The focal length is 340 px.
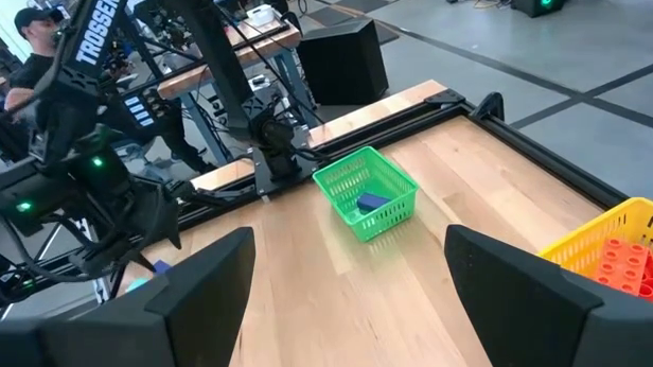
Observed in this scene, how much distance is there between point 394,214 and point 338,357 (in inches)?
7.94

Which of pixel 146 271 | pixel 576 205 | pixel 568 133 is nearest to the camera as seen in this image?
pixel 576 205

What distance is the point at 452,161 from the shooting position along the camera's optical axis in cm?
57.2

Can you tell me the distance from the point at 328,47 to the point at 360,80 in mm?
324

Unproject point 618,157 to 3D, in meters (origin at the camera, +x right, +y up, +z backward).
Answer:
(1.283, 0.114, -1.506)

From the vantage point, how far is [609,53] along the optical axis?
7.077 ft

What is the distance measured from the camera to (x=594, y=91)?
1.91m

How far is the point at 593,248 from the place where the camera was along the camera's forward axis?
0.35 metres

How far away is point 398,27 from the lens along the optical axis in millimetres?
3814

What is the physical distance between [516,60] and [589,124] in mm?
912

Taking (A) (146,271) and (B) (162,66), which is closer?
(A) (146,271)

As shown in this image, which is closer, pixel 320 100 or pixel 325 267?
pixel 325 267

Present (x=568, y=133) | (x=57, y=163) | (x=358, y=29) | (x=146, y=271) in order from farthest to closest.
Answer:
(x=358, y=29), (x=568, y=133), (x=146, y=271), (x=57, y=163)

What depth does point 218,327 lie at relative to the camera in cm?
7.8

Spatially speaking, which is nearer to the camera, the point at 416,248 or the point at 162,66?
the point at 416,248

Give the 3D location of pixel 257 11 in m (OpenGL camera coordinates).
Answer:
(-0.428, 1.061, -2.082)

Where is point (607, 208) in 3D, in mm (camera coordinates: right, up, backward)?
(337, -30, -411)

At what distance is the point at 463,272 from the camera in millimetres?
95

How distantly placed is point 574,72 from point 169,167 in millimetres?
2710

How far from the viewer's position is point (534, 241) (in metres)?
0.41

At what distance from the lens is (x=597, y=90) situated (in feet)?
6.25

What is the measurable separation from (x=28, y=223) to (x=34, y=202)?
0.076ft

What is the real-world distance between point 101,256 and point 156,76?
5.302 ft
